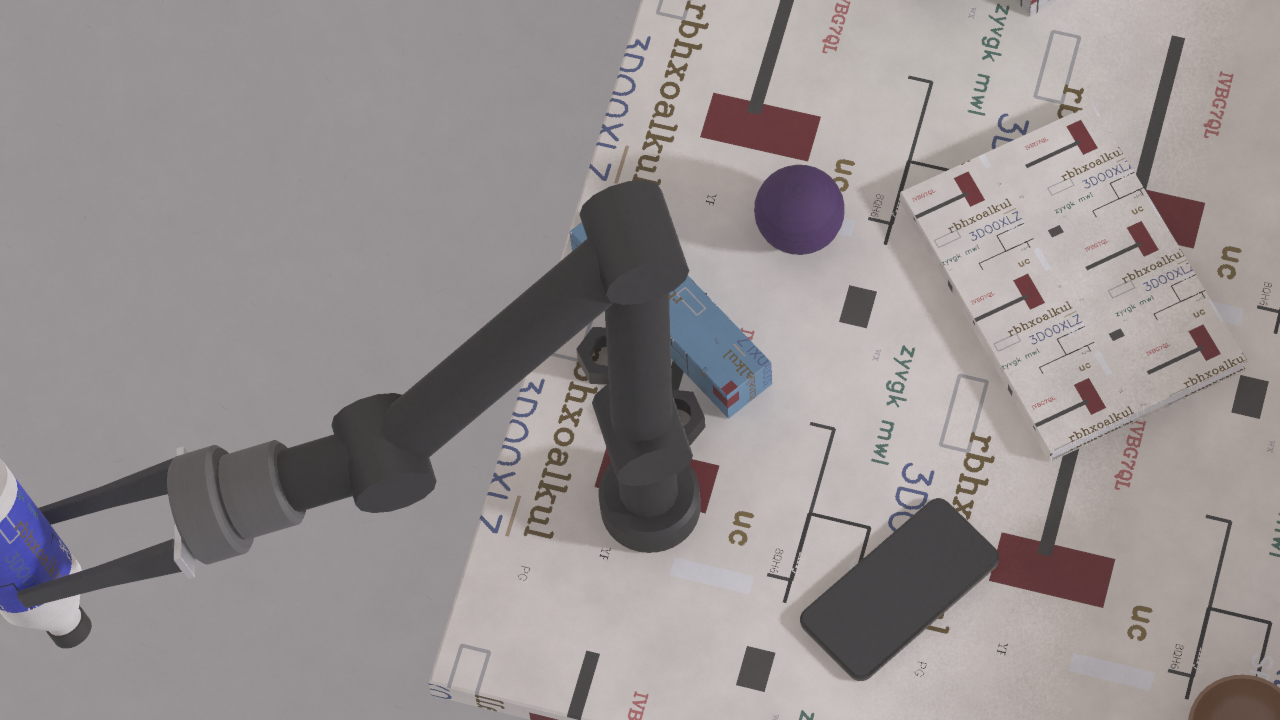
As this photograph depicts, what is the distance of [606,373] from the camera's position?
3.571 meters

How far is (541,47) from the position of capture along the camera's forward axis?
4441 mm

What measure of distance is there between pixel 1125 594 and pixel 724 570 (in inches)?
11.71

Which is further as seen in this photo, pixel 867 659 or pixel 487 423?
pixel 487 423

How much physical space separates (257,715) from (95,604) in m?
0.184

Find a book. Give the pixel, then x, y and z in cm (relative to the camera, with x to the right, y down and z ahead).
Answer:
[1072, 282], at (32.8, -5.9, 358.9)

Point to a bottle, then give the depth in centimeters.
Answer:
[34, 566], 326.2 centimeters

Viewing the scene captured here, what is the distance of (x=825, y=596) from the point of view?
3501mm

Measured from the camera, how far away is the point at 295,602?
4219mm

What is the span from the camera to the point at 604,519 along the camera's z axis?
138.62 inches

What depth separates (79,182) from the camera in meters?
4.403

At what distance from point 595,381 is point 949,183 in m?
0.314

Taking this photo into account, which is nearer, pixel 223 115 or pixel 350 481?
pixel 350 481

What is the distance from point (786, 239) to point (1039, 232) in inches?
7.70

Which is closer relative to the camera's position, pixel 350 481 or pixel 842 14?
pixel 350 481

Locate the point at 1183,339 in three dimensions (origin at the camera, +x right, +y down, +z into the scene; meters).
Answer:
(0.409, -0.015, 3.565)

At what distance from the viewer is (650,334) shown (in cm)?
322.0

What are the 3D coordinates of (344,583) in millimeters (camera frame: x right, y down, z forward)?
(-264, 200, 4224)

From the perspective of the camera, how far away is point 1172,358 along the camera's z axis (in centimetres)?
355.9
